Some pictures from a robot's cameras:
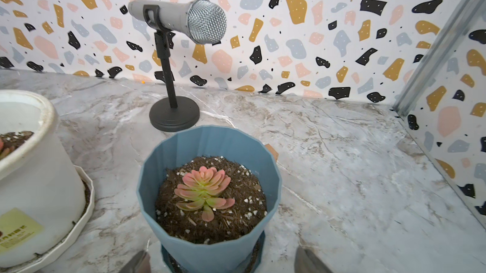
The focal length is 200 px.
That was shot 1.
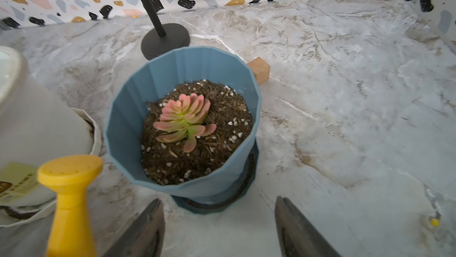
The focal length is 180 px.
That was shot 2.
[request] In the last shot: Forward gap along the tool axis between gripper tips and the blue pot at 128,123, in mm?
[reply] around 89 mm
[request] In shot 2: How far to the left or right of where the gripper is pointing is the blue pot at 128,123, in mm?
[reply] 95 mm to the left
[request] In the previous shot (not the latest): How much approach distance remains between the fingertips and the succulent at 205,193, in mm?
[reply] around 111 mm
